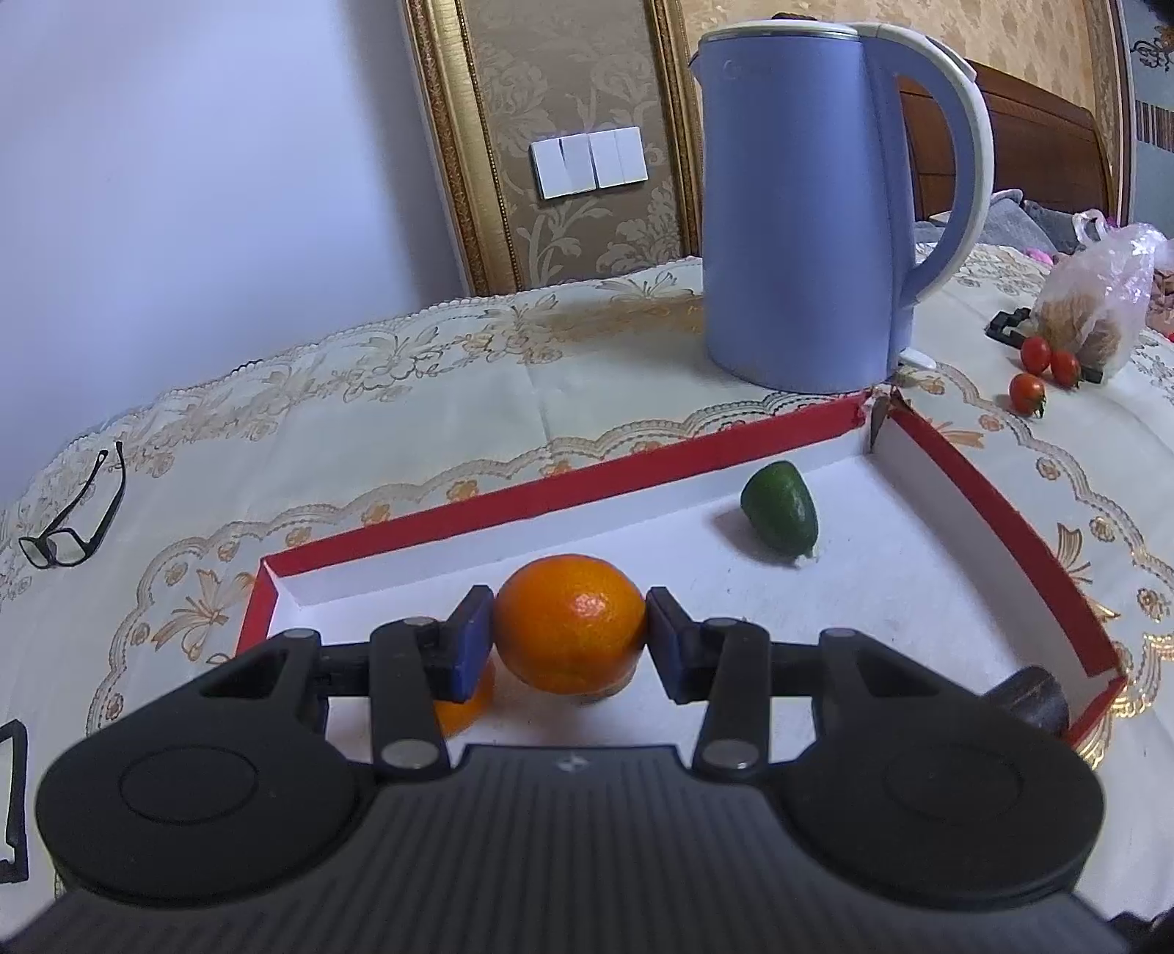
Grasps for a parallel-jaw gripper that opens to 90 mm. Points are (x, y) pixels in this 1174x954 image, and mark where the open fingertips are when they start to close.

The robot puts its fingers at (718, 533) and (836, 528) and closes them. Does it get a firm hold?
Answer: Yes

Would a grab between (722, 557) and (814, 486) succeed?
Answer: Yes

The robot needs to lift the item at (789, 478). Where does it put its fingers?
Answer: [[715, 523], [841, 540]]

